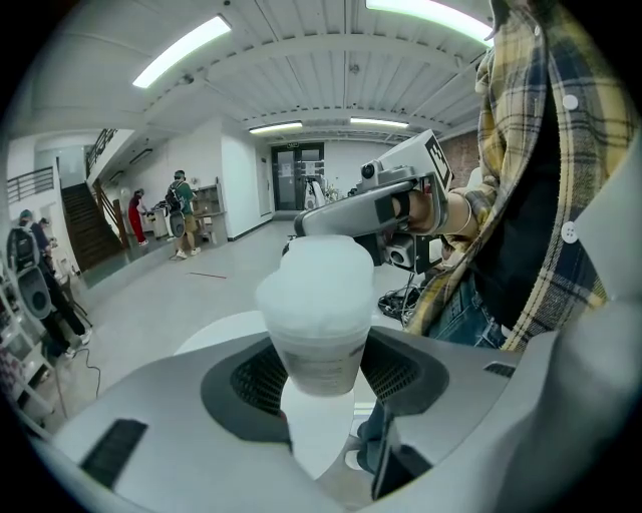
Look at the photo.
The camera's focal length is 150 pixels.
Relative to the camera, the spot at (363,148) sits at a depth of 4099 millimeters.
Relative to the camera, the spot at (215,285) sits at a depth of 1644 millimeters.
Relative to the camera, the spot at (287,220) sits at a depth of 4852 millimeters.
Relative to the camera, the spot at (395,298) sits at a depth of 1374 millimeters.
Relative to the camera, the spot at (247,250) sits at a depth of 2605 millimeters.
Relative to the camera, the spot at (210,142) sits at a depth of 2219 millimeters.
